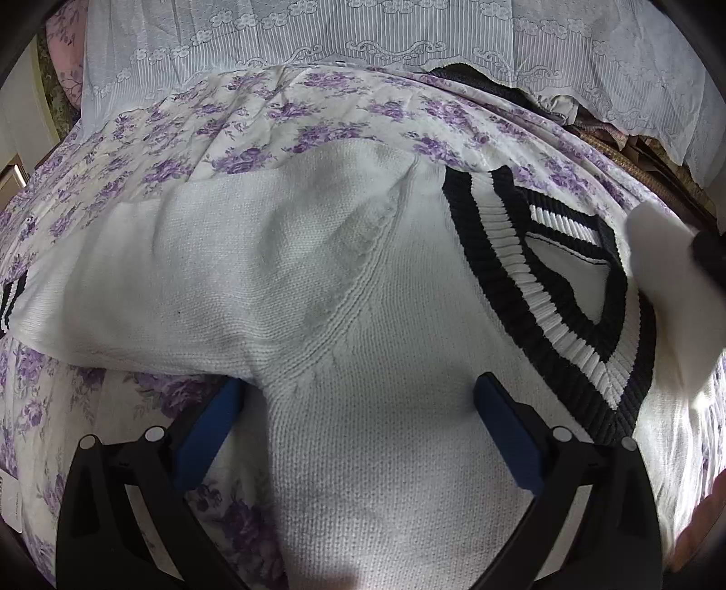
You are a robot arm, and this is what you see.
### How far from the camera would you say the point at (242,518) is, in inches?
2.7 inches.

### Find the bedsheet. Give the pixel, then the depth in inches.
(236,122), 8.5 inches

### Looking at this photo, what's the depth of the small white knitted sweater at pixel (344,290), in inches?
4.6 inches.

